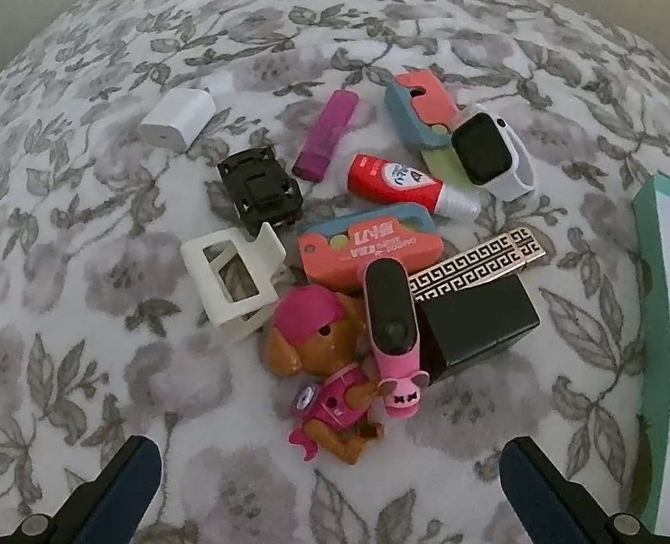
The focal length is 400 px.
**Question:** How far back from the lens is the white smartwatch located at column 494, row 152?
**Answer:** About 195 mm

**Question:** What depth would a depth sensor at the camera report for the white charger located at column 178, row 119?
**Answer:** About 245 mm

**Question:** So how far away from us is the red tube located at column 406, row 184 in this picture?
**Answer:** About 210 mm

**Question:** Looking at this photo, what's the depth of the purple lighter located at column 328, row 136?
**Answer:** About 245 mm

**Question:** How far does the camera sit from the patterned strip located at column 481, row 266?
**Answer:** About 191 mm

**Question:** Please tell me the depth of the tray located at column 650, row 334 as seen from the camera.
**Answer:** About 173 mm

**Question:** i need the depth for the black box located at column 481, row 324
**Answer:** About 153 mm

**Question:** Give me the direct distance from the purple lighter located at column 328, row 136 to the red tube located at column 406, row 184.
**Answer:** About 67 mm

